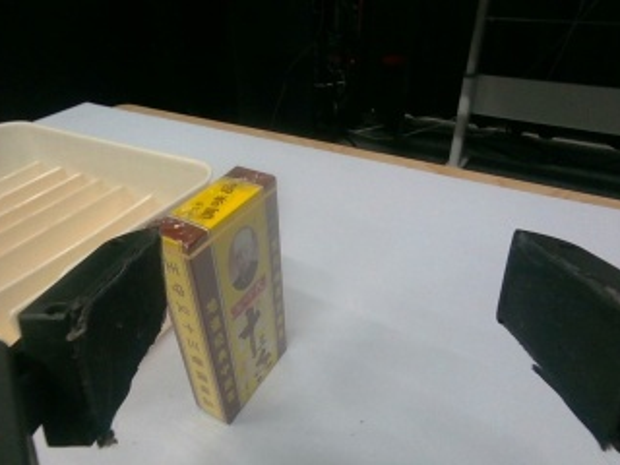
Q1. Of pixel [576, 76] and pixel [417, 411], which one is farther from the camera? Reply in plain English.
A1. Checking pixel [417, 411] against pixel [576, 76], the farther from the camera turns out to be pixel [576, 76].

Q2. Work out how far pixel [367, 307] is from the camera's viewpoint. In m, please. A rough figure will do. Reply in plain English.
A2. From the viewpoint of this photo, pixel [367, 307] is 0.29 m away.

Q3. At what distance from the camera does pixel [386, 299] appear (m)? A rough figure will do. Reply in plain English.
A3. From the look of it, pixel [386, 299] is 0.30 m from the camera.

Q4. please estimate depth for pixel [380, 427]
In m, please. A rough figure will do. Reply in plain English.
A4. The estimated depth of pixel [380, 427] from the camera is 0.22 m.

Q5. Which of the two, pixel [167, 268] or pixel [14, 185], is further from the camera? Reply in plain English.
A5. Seen from the camera, of pixel [167, 268] and pixel [14, 185] the further one is pixel [14, 185].

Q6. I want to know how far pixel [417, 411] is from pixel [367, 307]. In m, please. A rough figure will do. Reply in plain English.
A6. A string stretched from pixel [417, 411] to pixel [367, 307] would measure 0.08 m.

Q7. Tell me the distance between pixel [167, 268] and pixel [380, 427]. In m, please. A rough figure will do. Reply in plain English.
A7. In the real scene, pixel [167, 268] and pixel [380, 427] are separated by 0.14 m, point to point.

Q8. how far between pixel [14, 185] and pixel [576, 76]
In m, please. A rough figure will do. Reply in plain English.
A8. Going straight from pixel [14, 185] to pixel [576, 76] covers 1.83 m.

